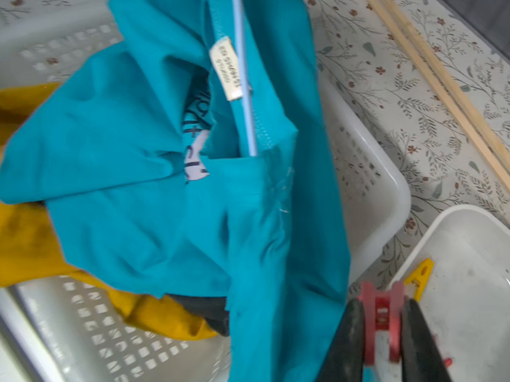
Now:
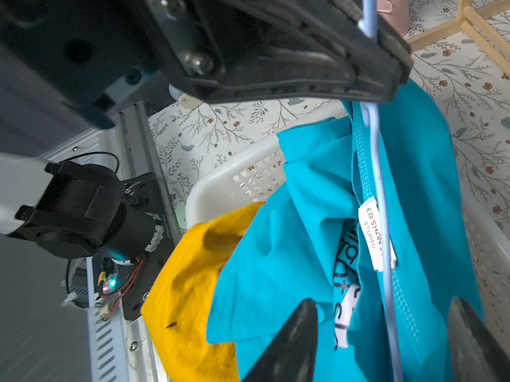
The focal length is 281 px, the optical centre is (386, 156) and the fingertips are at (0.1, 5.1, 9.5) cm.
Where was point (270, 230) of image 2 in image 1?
[93, 76]
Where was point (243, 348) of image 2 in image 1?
[60, 206]
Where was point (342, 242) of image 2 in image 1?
[192, 98]
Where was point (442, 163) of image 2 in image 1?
[299, 36]
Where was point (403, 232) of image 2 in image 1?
[256, 69]
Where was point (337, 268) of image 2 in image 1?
[186, 117]
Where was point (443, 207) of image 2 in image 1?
[299, 71]
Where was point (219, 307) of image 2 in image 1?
[15, 163]
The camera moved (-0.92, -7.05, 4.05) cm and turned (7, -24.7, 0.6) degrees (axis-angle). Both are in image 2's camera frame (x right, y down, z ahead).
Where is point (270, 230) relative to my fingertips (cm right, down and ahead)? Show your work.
Same point in image 1: (93, 76)
Lens distortion: small, but non-square pixels can throw off triangulation
Depth ≈ 21.3 cm
Right of the camera ≈ -8.8 cm
Down from the camera ≈ 5.3 cm
From the fingertips = (right, down, depth) - fingertips = (-8.8, 5.3, 21.3) - (0.1, 5.1, 9.5) = (-8.9, 0.2, 11.8) cm
If I closed now, would that point be between the fingertips? no
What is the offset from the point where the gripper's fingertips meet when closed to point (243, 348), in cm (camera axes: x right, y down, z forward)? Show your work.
Same point in image 1: (60, 206)
Lens distortion: small
With the camera's turn undone = (60, 206) rotated by (-7, 24.7, -0.6) degrees = (254, 225)
Parallax in y = 225 - 348 = -123 px
Pixels from centre = 225 - 156 = 69 px
Depth = (focal length · move down - pixels from centre · move ahead) / parallax = (281 · (-7.05) - 69 · 4.05) / (-123) = (-1981.05 - 279.45) / (-123) = -2260.5 / (-123) = 18.4 cm
Right of the camera ≈ -9.4 cm
Down from the camera ≈ 11.8 cm
From the fingertips = (right, down, depth) - fingertips = (-9.4, 11.8, 18.4) - (0.1, 5.1, 9.5) = (-9.5, 6.7, 8.9) cm
If I closed now, would that point be between the fingertips? no
